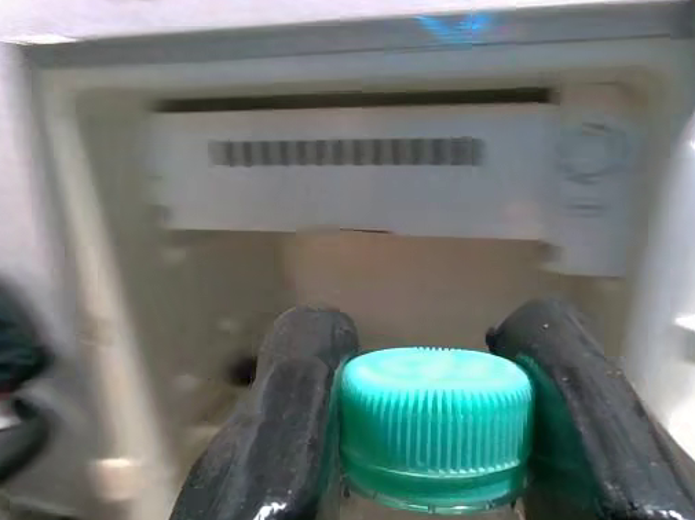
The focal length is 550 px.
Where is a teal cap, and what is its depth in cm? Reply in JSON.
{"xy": [434, 424], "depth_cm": 7.1}
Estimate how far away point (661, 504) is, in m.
0.058
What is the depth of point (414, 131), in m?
0.400
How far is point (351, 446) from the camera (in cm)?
7.6
